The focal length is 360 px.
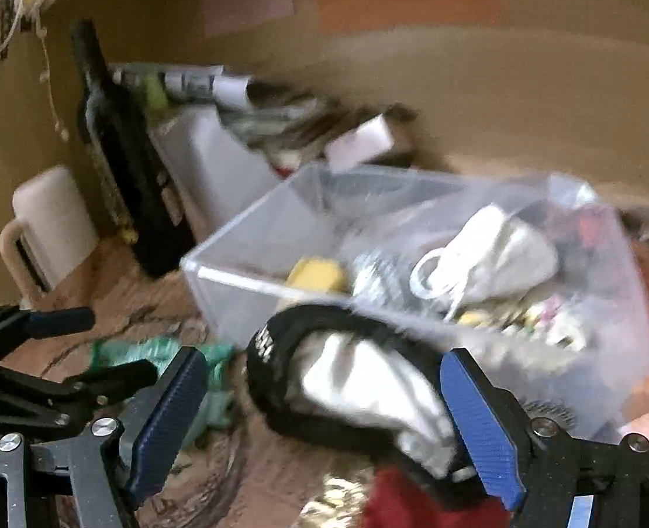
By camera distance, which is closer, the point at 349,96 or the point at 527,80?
the point at 527,80

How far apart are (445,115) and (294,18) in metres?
0.21

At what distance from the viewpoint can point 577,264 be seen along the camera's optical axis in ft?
0.85

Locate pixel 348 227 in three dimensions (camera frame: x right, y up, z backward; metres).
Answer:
(0.024, 0.036, -0.354)

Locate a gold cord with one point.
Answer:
(325, 506)

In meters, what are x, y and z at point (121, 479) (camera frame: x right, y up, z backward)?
(-0.043, -0.046, -0.057)

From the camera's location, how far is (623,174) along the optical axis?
0.28 metres

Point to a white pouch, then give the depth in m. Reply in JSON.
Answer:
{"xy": [501, 249], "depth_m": 0.200}

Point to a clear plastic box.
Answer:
(227, 266)

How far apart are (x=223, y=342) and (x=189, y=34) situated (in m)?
0.46

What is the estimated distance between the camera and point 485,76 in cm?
30.9

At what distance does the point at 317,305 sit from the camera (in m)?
0.15

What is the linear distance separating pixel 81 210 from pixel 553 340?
45.4cm

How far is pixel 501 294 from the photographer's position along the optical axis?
0.21 m

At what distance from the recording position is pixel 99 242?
0.37 m

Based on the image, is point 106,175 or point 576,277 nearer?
point 576,277

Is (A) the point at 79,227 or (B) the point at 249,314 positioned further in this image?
(A) the point at 79,227

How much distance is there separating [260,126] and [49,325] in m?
0.26

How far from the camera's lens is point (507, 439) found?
0.07 meters

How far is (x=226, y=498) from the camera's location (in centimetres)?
15.5
